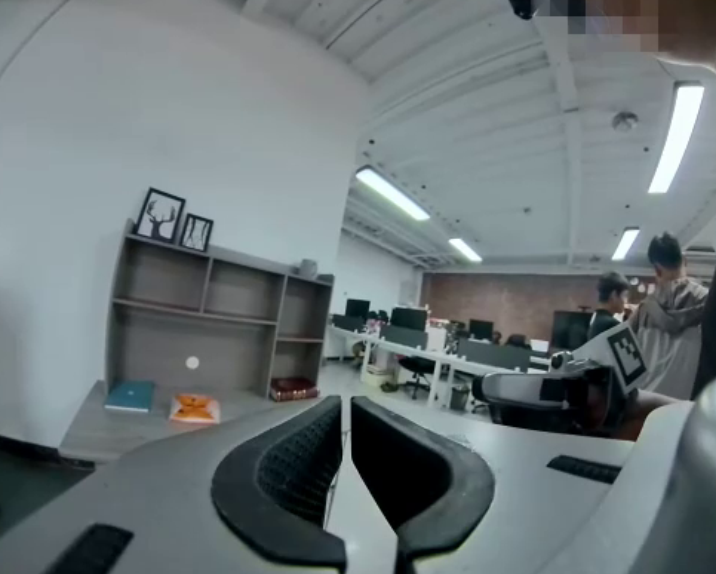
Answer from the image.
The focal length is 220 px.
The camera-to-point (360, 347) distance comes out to 4.31 meters.
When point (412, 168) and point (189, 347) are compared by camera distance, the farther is point (412, 168).
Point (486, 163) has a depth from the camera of 2.04 meters.
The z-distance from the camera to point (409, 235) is 4.04 meters.
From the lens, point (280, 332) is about 1.00 meters away.
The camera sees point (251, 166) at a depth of 0.89 meters.
